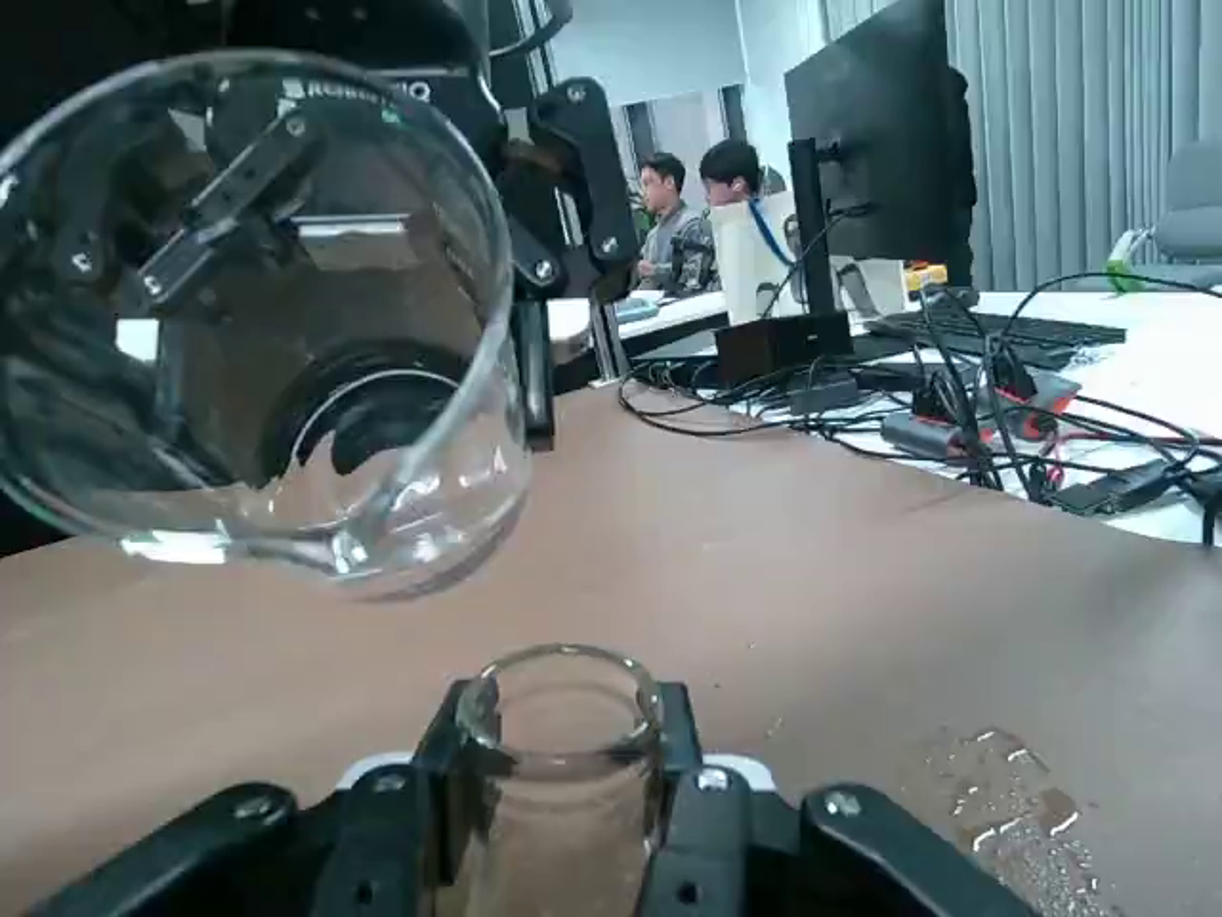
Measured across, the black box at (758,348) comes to 6.7 centimeters.
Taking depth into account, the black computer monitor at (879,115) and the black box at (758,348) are 35.9 centimeters apart.
